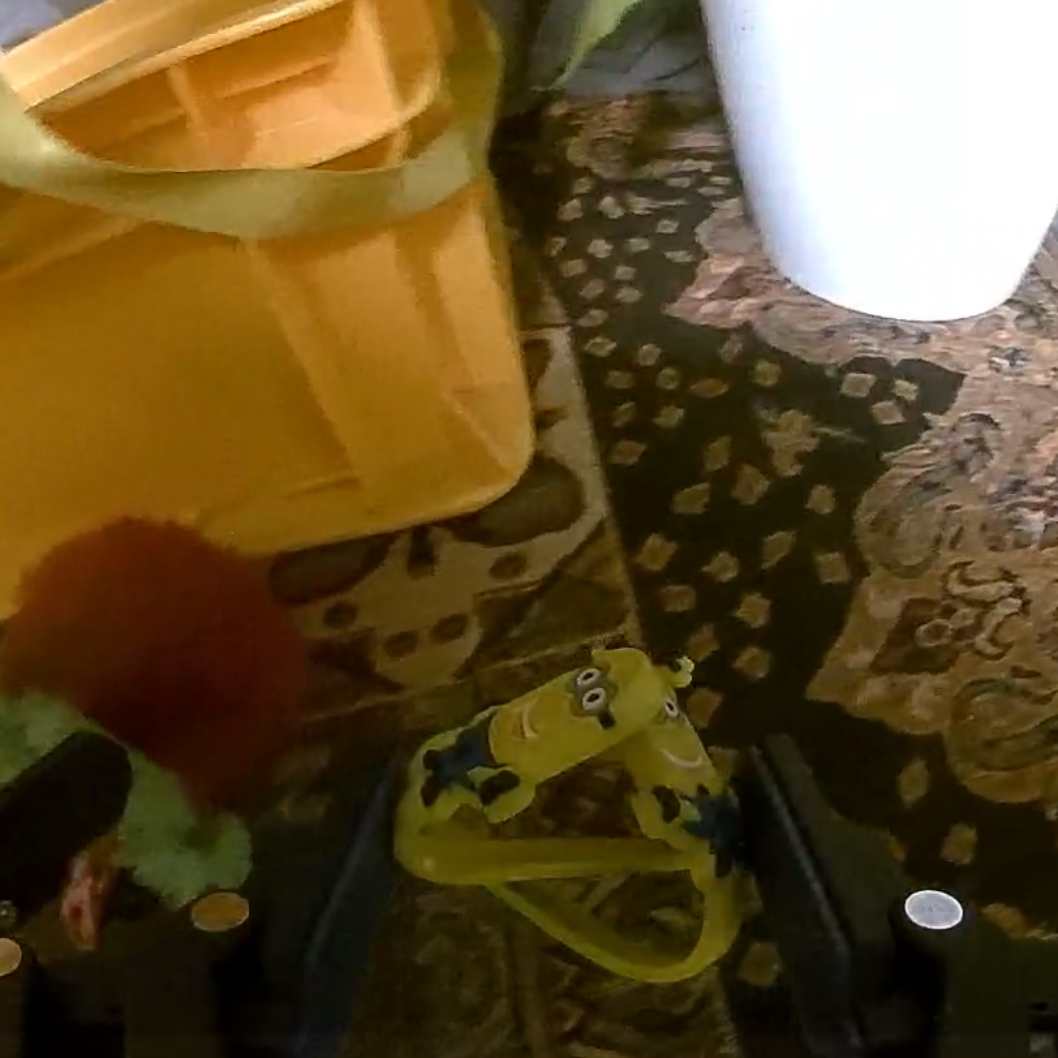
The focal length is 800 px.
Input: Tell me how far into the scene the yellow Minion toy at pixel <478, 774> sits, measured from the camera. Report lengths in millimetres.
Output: 101
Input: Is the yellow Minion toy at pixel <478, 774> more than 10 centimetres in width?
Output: no
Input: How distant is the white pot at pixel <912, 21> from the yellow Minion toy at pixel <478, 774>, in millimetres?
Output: 195
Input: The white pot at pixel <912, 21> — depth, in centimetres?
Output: 15.6
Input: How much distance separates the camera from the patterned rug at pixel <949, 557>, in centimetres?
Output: 18.9
